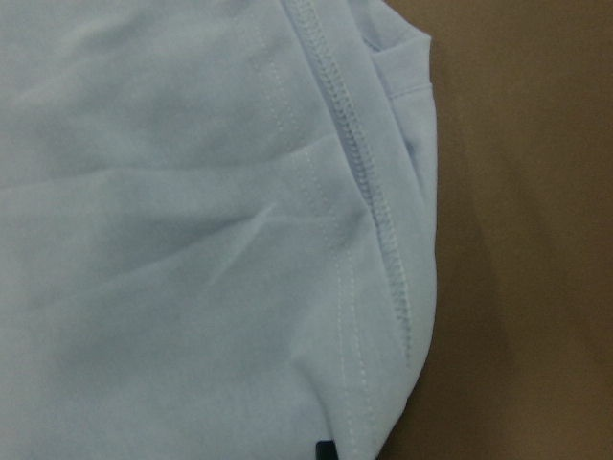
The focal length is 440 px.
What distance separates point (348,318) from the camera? 0.155 metres.
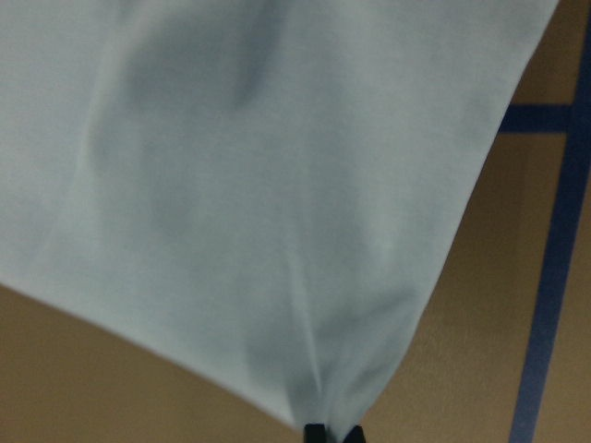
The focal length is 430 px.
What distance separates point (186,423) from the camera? 0.199 metres.
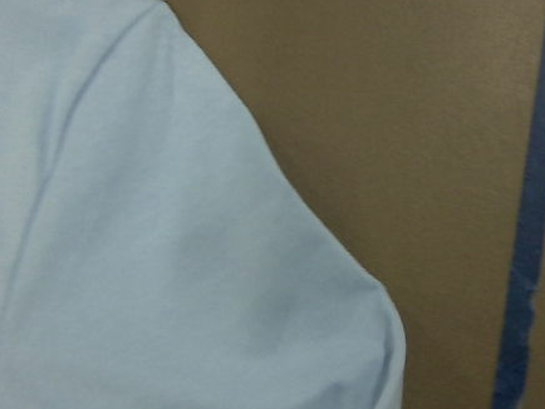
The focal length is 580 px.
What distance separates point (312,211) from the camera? 0.212 metres.
